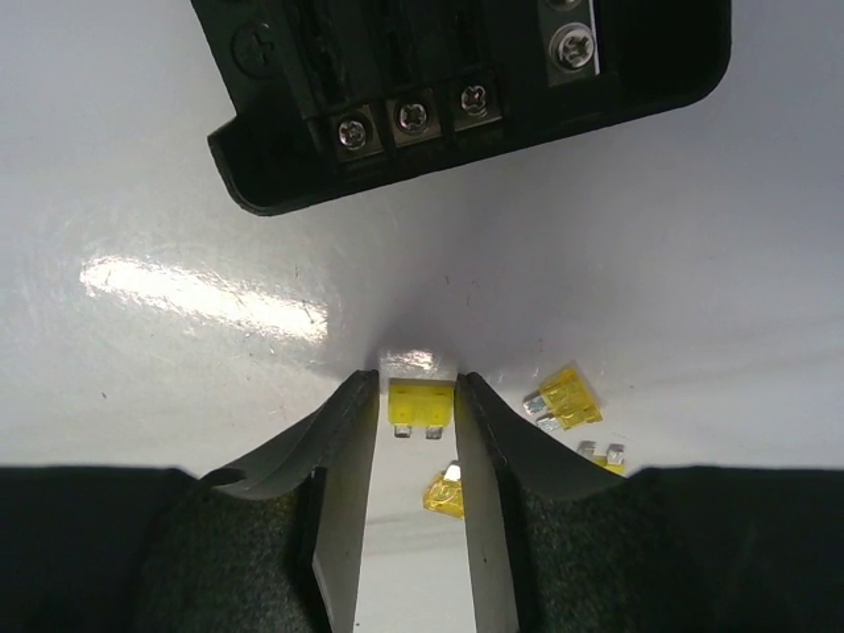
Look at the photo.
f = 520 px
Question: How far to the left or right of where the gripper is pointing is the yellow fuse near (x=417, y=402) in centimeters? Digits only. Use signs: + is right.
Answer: +0.3

